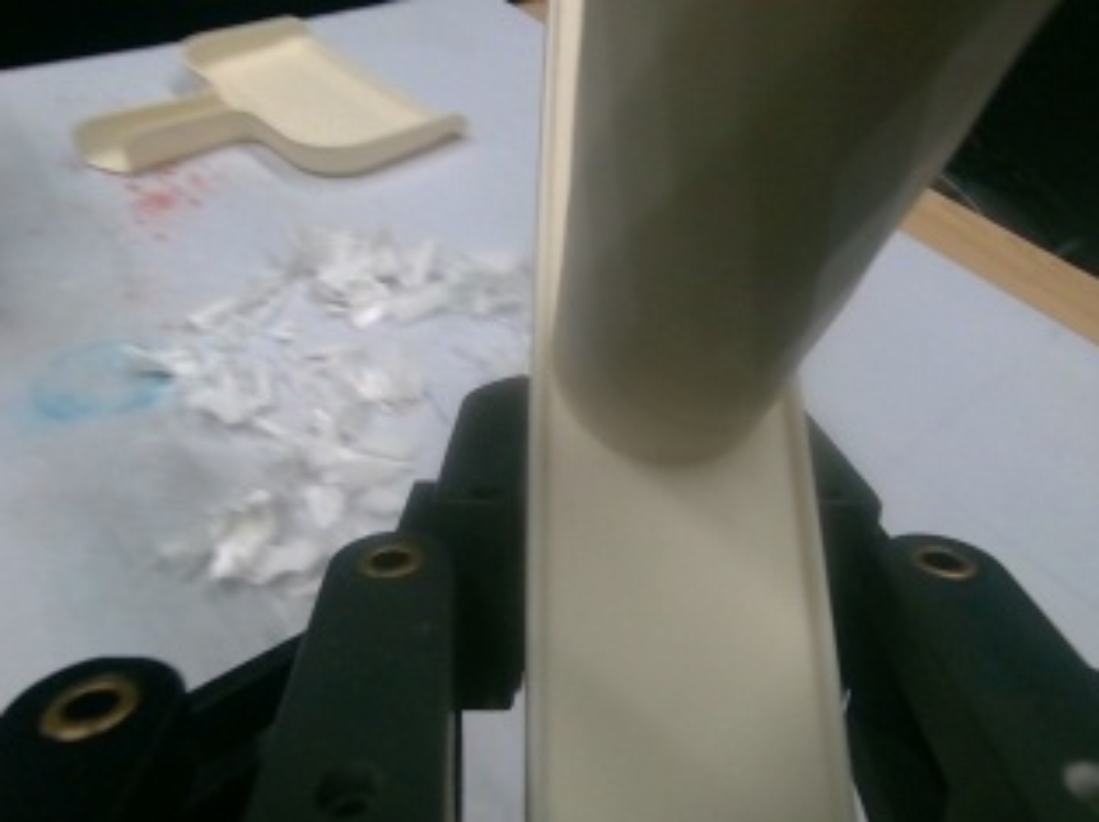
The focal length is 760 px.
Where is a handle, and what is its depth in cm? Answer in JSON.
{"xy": [127, 141], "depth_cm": 39.1}
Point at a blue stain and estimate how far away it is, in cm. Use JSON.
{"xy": [92, 386], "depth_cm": 29.9}
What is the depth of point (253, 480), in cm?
27.4
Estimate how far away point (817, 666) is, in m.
0.07
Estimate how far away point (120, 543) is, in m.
0.25
